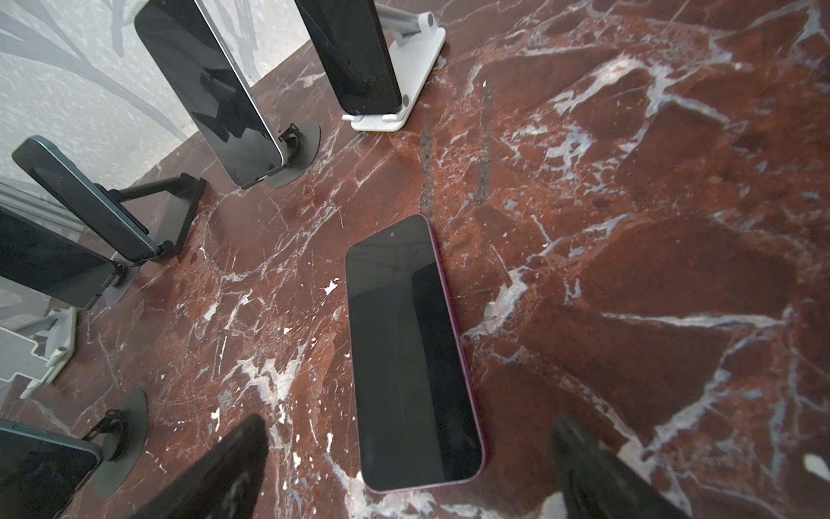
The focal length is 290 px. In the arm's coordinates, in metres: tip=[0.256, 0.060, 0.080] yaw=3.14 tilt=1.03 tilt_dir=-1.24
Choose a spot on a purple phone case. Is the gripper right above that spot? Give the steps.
Purple phone case: at (436, 253)
Spot straight below the gripper: (464, 426)
Error right in the image ≈ -0.007 m
Error up in the image ≈ 0.092 m
Image right, in the arm's axes = (cos(yaw), sin(yaw)) = (cos(3.14), sin(3.14)) = (-1.000, 0.002)
Image up, in the arm's axes = (-sin(yaw), cos(yaw)) = (-0.002, -1.000)
Move = error right × image right + error up × image up = -0.007 × (-1.000, 0.002) + 0.092 × (-0.002, -1.000) = (0.007, -0.092) m
New position = tip + move = (0.256, 0.060) + (0.007, -0.092) = (0.263, -0.032) m
Length of the move = √(0.007² + (-0.092)²) = 0.092 m
Lined up (within 0.02 m)? 0.092 ≥ 0.02, so no
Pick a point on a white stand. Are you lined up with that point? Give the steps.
White stand: at (416, 46)
Spot straight below the gripper: (464, 426)
Error right in the image ≈ -0.011 m
Error up in the image ≈ 0.304 m
Image right, in the arm's axes = (cos(yaw), sin(yaw)) = (cos(3.14), sin(3.14)) = (-1.000, 0.002)
Image up, in the arm's axes = (-sin(yaw), cos(yaw)) = (-0.002, -1.000)
Move = error right × image right + error up × image up = -0.011 × (-1.000, 0.002) + 0.304 × (-0.002, -1.000) = (0.010, -0.304) m
New position = tip + move = (0.256, 0.060) + (0.010, -0.304) = (0.266, -0.244) m
Length of the move = √(0.010² + (-0.304)²) = 0.304 m
Lined up (within 0.02 m)? 0.304 ≥ 0.02, so no
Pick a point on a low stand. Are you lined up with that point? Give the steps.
Low stand: at (122, 424)
Spot straight below the gripper: (464, 426)
Error right in the image ≈ -0.351 m
Error up in the image ≈ 0.004 m
Image right, in the arm's axes = (cos(yaw), sin(yaw)) = (cos(3.14), sin(3.14)) = (-1.000, 0.002)
Image up, in the arm's axes = (-sin(yaw), cos(yaw)) = (-0.002, -1.000)
Move = error right × image right + error up × image up = -0.351 × (-1.000, 0.002) + 0.004 × (-0.002, -1.000) = (0.351, -0.005) m
New position = tip + move = (0.256, 0.060) + (0.351, -0.005) = (0.607, 0.055) m
Length of the move = √(0.351² + (-0.005)²) = 0.351 m
Lined up (within 0.02 m)? 0.351 ≥ 0.02, so no
